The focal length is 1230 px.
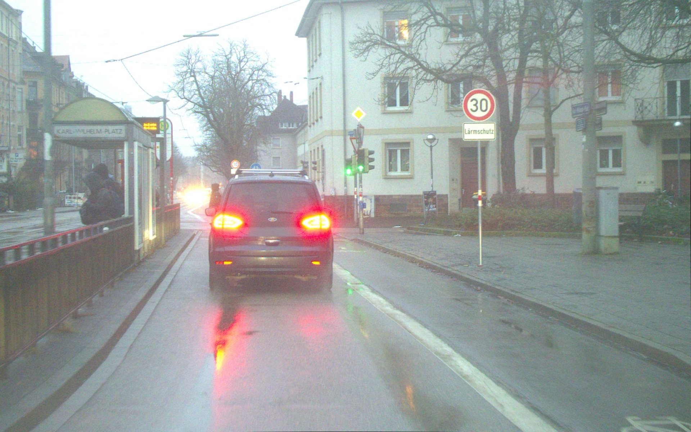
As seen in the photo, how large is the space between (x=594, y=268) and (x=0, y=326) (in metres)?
15.1

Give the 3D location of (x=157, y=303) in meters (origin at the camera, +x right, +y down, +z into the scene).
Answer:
(-2.44, 1.20, 16.18)

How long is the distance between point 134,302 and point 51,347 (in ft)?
15.3

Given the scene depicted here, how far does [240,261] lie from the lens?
1723 cm

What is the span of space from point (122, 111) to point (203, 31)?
37304mm

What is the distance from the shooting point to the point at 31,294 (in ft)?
32.1

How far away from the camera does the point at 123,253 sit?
57.2ft

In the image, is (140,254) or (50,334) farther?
(140,254)

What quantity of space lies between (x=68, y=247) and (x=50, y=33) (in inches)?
82.2

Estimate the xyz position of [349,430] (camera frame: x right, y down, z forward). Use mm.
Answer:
(43, 1401, 7936)

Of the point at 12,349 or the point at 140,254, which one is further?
the point at 140,254

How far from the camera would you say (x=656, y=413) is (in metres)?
8.76

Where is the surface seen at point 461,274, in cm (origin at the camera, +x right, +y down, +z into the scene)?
(215, 113, 2244)

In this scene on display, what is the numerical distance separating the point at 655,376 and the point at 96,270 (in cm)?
683

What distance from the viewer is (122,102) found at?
69.6 feet

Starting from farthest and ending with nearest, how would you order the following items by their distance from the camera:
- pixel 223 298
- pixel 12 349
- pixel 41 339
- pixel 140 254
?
1. pixel 140 254
2. pixel 223 298
3. pixel 41 339
4. pixel 12 349

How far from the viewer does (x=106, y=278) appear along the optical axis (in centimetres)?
1524

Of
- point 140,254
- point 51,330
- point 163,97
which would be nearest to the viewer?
point 51,330

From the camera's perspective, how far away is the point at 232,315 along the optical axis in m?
17.2

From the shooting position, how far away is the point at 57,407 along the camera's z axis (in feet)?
27.4

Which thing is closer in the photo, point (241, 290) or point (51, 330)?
point (51, 330)

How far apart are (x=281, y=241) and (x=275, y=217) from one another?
366 millimetres

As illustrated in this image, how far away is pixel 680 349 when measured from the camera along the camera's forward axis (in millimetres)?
11464
